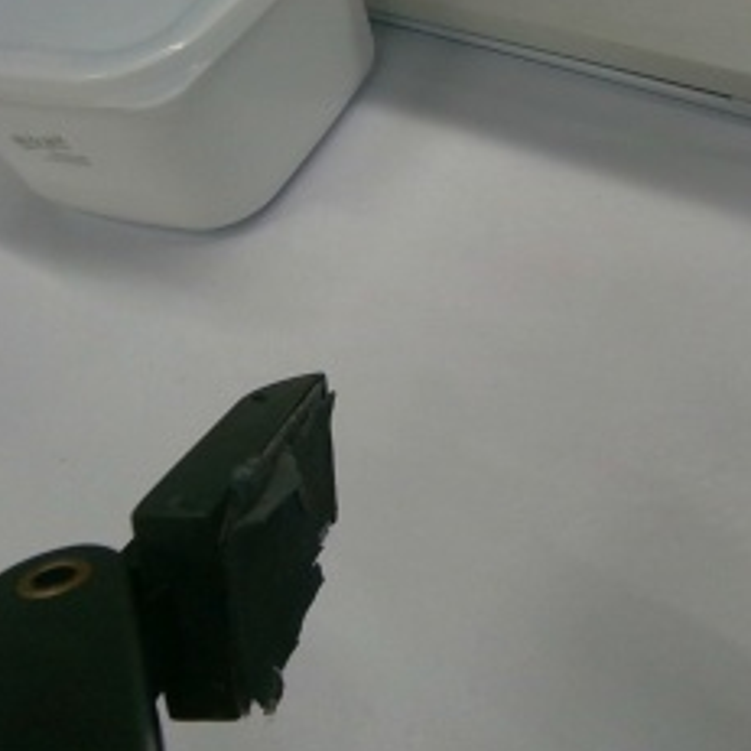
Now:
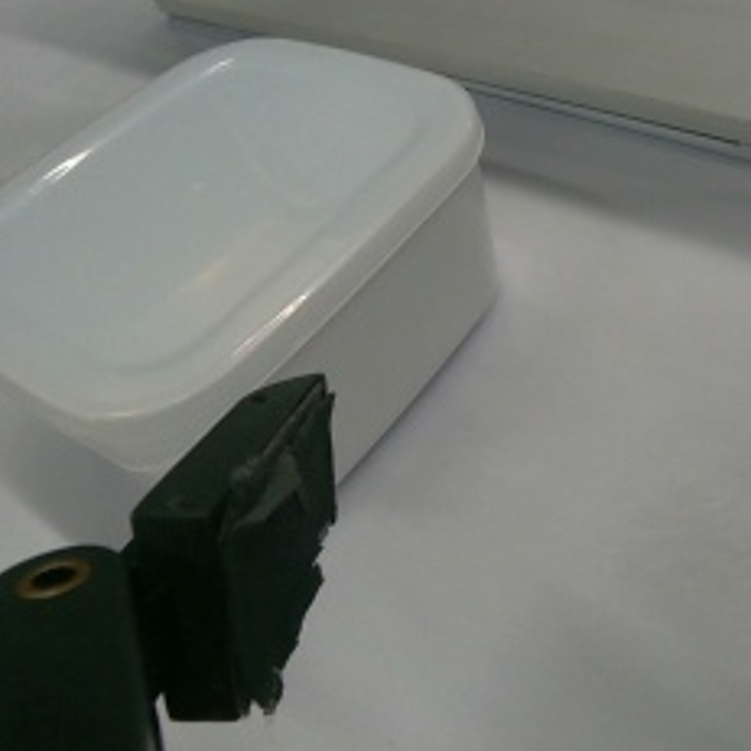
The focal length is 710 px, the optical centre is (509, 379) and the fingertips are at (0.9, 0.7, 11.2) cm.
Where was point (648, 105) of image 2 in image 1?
[638, 56]
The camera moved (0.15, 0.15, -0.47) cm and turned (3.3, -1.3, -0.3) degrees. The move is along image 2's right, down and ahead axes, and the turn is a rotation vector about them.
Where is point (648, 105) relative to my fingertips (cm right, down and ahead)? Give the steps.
In image 1: (638, 56)
Lens distortion: small
Corrected for the turn = (638, 56) rotated by (-3.3, 1.3, 0.3) degrees = (653, 104)
Parallax in x = 653 - 648 = 5 px, too small to triangulate
Estimated depth ≈ 25.2 cm
Right of the camera = (x - centre x) · depth / focal length = (648 - 509) · 25.2 / 710 = 4.9 cm
Down from the camera = (y - centre y) · depth / focal length = (105 - 379) · 25.2 / 710 = -9.7 cm
Offset = (right, down, depth) - fingertips = (4.9, -9.7, 25.2) - (0.9, 0.7, 11.2) = (4.0, -10.4, 14.0) cm
Between the fingers? no
